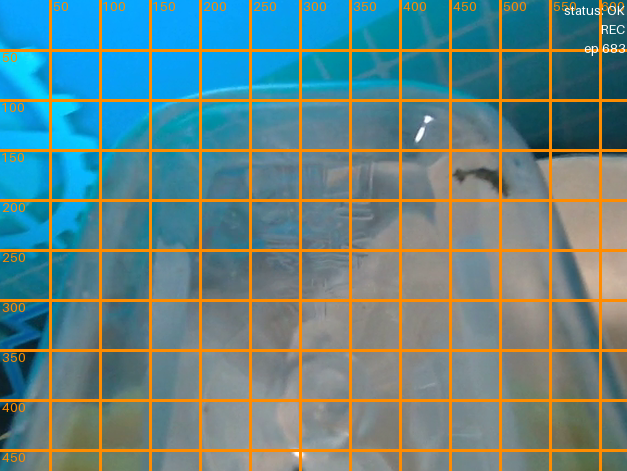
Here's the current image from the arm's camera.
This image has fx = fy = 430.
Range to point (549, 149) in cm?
Roughly 33.6 cm from the viewpoint.

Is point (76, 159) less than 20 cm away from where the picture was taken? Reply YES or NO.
NO.

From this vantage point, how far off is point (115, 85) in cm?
Point (115, 85) sits about 31.3 cm away.

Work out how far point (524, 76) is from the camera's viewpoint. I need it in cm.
29.5 cm or so.

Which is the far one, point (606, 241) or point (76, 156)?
The farther one is point (76, 156).

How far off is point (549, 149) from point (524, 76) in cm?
I'd say 7.2 cm.

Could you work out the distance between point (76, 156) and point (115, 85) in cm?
The distance is about 8.2 cm.

